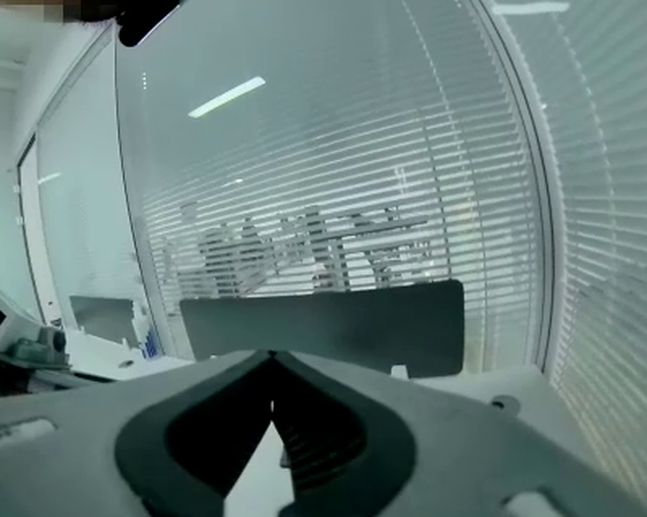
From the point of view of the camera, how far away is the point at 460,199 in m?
0.51

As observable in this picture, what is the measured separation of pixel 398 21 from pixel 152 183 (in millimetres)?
861

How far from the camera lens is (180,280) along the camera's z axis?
28.72 inches

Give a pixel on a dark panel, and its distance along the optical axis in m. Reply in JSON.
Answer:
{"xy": [321, 325], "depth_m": 0.603}

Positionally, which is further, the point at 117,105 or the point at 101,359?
the point at 101,359

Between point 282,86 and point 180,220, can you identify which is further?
point 180,220

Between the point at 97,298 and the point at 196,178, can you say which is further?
the point at 97,298

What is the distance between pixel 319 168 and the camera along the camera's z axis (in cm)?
55.1

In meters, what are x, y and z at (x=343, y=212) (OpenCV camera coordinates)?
(0.048, -0.105, 0.564)

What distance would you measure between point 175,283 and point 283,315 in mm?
417

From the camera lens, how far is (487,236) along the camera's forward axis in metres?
0.51

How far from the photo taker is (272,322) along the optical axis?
2.100ft

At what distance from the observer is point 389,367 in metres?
0.58

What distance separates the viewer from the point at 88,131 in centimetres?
68.6

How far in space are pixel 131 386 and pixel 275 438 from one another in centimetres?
53.1

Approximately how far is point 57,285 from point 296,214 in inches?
70.72

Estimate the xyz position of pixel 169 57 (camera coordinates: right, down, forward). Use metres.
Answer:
(-0.484, -0.663, 0.536)

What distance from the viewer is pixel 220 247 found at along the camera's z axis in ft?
2.17
